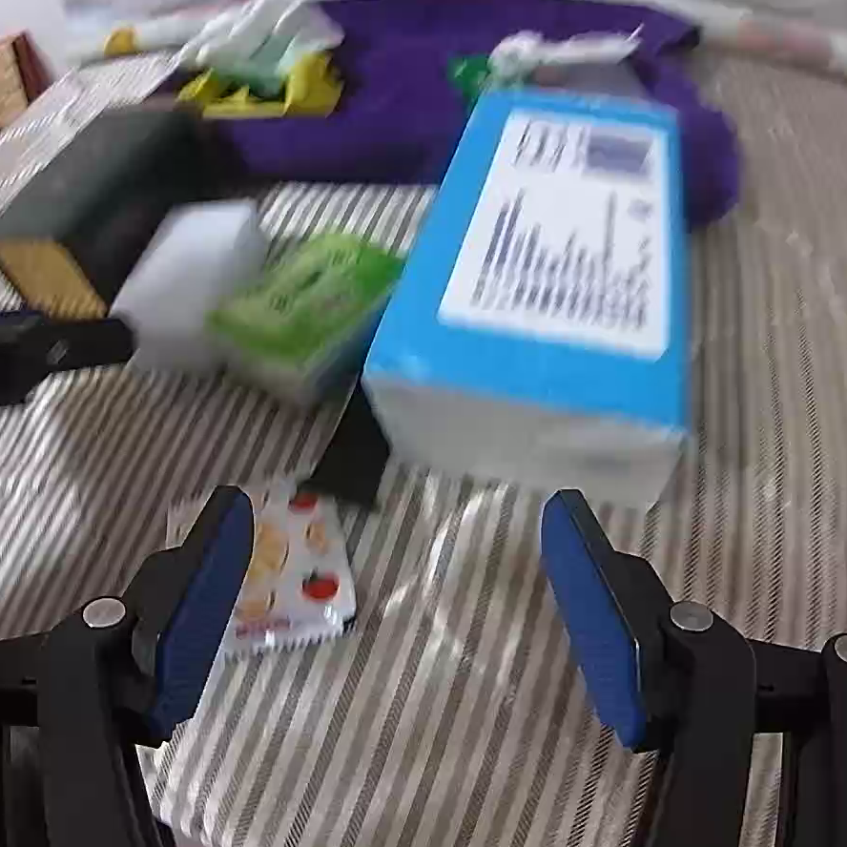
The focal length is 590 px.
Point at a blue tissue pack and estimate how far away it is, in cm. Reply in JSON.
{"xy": [531, 339], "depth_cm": 15.5}
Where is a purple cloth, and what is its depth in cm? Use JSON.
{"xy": [421, 24], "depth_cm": 40.4}
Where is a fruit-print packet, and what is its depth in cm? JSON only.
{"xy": [299, 584], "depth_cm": 18.0}
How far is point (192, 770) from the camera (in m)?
0.145
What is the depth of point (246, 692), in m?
0.161
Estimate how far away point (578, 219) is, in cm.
18.0
